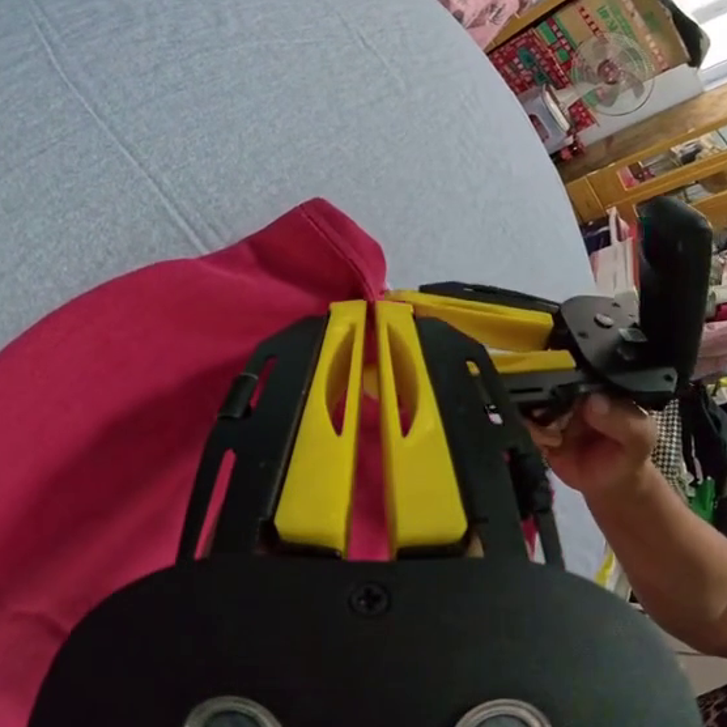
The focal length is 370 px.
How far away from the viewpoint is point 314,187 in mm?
209

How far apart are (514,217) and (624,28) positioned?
2.023m

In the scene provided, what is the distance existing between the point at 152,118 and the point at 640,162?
2.966 m

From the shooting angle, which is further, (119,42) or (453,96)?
(453,96)

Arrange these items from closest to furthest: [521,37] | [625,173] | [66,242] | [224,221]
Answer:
[66,242], [224,221], [521,37], [625,173]

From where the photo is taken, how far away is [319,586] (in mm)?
53

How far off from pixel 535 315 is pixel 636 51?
201.2 cm

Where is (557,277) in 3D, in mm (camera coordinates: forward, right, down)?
(396, 232, -96)

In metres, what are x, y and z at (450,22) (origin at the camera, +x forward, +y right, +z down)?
(0.362, 0.123, -0.467)

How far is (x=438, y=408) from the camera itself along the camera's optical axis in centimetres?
8.6

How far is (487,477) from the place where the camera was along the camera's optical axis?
0.072 metres

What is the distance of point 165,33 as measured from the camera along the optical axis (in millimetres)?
150

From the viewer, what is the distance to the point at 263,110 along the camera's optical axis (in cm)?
19.1

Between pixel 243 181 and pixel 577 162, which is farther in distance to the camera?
pixel 577 162

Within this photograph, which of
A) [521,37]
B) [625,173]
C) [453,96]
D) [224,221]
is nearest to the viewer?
[224,221]

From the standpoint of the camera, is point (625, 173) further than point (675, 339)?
Yes

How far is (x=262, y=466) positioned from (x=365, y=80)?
0.307 meters

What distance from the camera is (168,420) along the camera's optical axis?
5.99 inches

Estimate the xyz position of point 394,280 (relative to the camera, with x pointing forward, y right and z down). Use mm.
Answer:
(240, 21, -55)

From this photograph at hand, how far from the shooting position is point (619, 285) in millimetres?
1608

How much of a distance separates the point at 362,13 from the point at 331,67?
0.393ft

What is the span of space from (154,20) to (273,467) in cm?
27.2

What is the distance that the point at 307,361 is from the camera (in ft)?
0.319
